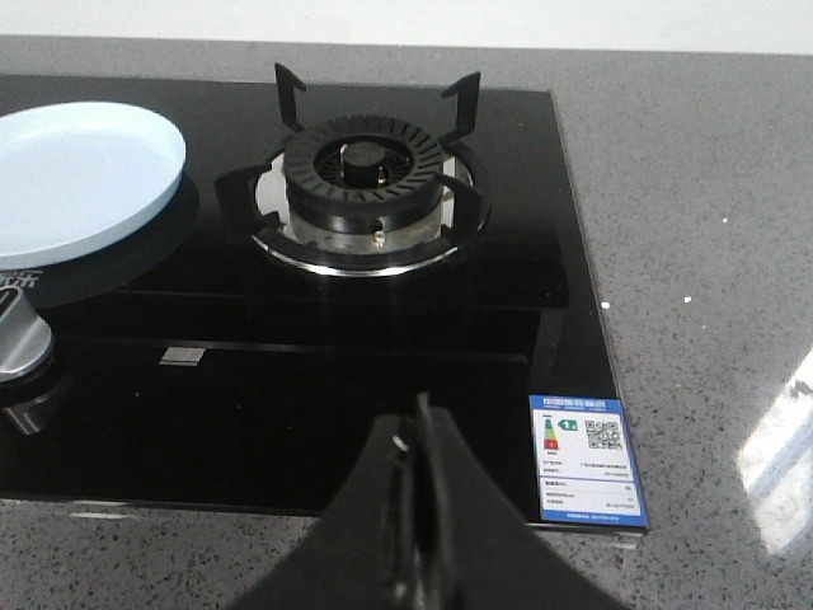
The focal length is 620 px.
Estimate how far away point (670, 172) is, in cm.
47.7
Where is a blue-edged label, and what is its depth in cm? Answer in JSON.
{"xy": [588, 477], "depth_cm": 28.9}
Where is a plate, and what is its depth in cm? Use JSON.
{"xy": [89, 168], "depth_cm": 46.9}
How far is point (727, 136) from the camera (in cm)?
51.3
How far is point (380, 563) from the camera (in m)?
0.069
